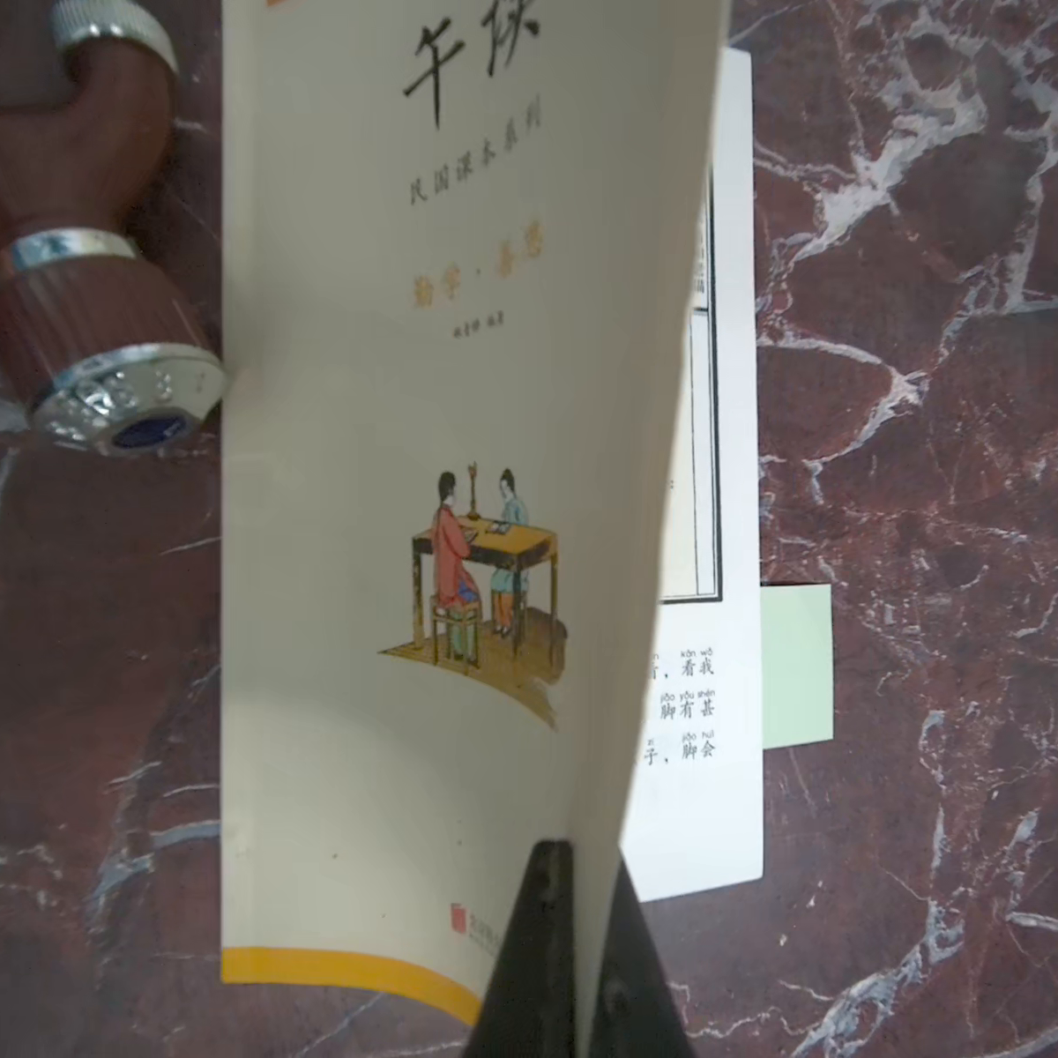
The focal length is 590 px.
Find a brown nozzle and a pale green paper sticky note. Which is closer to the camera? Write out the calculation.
Brown nozzle: at (24, 182), depth ≈ 12.3 cm
Pale green paper sticky note: at (794, 604), depth ≈ 20.5 cm
Comparison: 12.3 < 20.5
Closer to the camera: brown nozzle
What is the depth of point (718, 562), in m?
0.196
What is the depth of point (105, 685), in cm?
14.9
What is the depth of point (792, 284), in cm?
20.8
